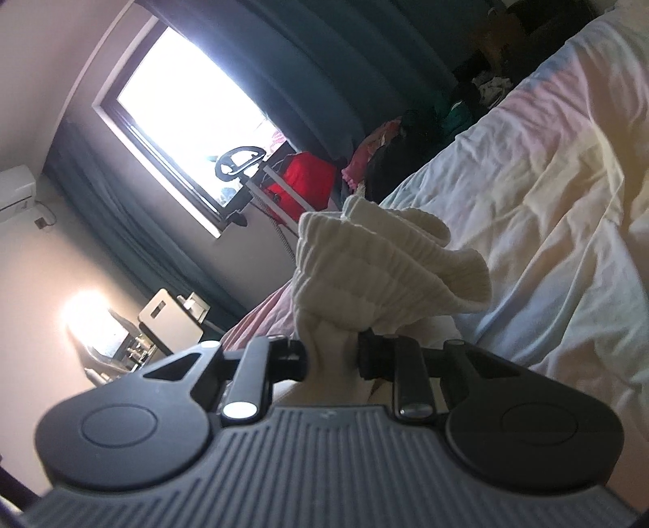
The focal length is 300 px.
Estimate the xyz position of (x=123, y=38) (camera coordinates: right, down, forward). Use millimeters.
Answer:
(-1409, -1476, 1269)

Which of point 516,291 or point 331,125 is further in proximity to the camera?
point 331,125

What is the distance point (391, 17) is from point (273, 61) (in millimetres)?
680

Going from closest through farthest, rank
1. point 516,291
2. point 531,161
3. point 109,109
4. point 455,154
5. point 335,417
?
1. point 335,417
2. point 516,291
3. point 531,161
4. point 455,154
5. point 109,109

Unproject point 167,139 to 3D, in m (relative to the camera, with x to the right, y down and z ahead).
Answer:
(-1.112, -0.792, 1.733)

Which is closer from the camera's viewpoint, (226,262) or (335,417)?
(335,417)

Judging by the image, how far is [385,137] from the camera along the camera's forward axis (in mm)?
1194

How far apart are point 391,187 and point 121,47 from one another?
2032 millimetres

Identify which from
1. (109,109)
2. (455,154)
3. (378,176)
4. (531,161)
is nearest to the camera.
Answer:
(531,161)

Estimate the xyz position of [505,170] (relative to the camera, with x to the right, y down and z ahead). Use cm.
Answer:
(27.6, -13.3, 40.4)

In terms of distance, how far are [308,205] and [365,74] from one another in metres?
0.767

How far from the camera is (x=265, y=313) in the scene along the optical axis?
720 mm

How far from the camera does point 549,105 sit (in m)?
0.381

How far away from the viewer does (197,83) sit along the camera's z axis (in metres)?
1.548

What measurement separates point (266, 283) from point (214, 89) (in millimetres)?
1330

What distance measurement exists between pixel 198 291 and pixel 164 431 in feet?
7.012

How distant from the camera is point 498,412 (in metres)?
0.050

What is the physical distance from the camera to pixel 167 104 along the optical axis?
1620 mm

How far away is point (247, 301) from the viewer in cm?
207.7

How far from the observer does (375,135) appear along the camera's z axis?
141.8 cm

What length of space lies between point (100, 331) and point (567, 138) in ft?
7.307

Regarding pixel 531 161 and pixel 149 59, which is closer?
pixel 531 161

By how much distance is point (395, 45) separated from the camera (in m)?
1.280
